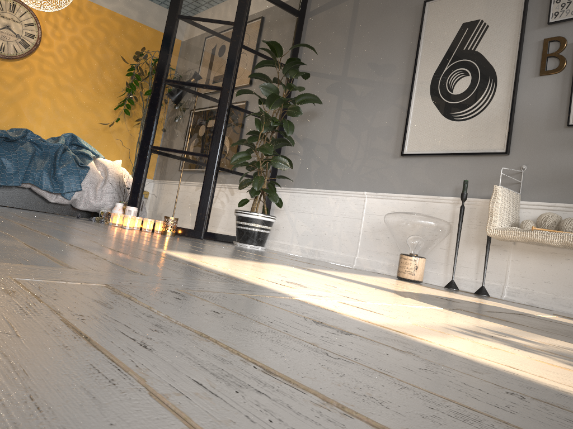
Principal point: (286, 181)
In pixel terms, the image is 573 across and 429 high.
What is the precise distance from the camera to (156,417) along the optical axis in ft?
1.18

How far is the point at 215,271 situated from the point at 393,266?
2.26 m

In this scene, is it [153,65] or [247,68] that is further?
[153,65]

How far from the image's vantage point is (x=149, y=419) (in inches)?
14.0

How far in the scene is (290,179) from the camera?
4656mm

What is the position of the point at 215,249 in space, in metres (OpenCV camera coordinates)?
(-0.42, 0.40, 2.89)

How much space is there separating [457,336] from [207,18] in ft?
11.7

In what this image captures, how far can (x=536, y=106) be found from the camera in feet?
9.96

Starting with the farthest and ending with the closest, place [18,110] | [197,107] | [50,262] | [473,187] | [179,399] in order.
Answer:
[18,110] → [197,107] → [473,187] → [50,262] → [179,399]

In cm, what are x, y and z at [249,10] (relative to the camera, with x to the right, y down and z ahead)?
(-34, -157, 457)

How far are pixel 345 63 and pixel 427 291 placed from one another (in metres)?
2.54

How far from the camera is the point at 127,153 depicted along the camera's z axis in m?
6.60

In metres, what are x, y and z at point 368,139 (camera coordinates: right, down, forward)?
(0.67, -0.34, 4.02)

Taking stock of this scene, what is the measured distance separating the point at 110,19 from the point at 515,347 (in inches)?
256

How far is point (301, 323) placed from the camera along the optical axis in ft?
2.91

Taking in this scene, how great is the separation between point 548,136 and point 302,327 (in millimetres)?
2652

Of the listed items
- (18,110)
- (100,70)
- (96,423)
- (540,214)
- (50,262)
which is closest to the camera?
(96,423)

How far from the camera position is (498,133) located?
10.4 ft

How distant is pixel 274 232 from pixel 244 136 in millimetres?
940

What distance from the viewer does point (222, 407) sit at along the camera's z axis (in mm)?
404

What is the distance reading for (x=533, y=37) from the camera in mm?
3142

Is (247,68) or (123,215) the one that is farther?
(247,68)
